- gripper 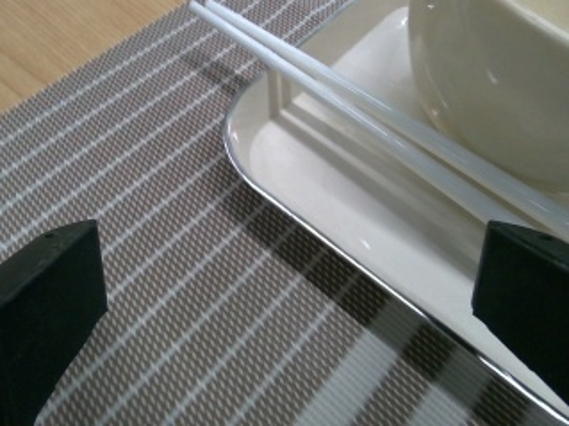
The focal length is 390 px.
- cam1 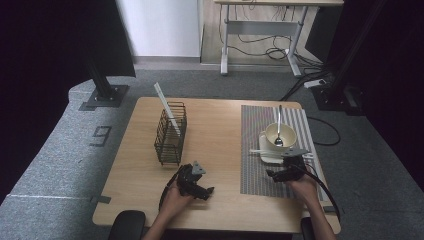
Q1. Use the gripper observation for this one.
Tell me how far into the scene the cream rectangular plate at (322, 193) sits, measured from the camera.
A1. 135 millimetres

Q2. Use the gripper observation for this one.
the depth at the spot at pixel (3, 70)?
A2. 154 millimetres

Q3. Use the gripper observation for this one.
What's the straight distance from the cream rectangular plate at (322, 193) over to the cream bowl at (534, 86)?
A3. 65 millimetres

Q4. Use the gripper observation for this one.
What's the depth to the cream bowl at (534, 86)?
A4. 91 millimetres

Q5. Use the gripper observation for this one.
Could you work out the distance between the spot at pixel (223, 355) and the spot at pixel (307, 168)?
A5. 69 millimetres

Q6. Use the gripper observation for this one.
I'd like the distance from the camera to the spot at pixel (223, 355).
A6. 110 millimetres

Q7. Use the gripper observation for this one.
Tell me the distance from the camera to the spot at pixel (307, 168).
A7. 139 millimetres

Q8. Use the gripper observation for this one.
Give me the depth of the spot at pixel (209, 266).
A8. 122 millimetres

